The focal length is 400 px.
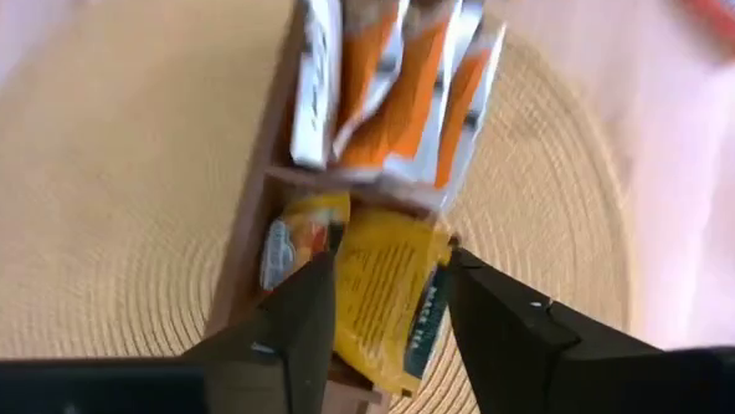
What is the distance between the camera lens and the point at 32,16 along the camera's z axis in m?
0.215

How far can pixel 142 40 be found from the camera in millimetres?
215

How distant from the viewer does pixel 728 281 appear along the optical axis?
8.36 inches

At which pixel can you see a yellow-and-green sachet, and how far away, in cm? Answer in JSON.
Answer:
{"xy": [394, 300], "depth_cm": 15.1}

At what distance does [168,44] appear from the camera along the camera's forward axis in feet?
0.704

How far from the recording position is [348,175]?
14.8cm

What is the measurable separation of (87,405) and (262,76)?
7.94 inches

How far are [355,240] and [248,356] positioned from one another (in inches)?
4.10

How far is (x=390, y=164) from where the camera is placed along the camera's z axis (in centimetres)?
13.6

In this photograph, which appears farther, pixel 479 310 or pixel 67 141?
pixel 67 141

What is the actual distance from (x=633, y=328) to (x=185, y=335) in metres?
0.232

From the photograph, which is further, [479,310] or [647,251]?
[647,251]

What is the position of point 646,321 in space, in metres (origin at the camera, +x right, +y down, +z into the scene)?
(0.145, 0.059, 0.210)

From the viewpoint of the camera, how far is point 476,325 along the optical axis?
8.6 centimetres

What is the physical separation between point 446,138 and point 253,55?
0.129m

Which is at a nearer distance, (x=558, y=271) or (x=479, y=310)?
(x=479, y=310)

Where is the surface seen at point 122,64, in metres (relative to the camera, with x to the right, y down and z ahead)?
(-0.133, -0.078, 0.214)

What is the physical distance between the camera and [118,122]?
0.212 m
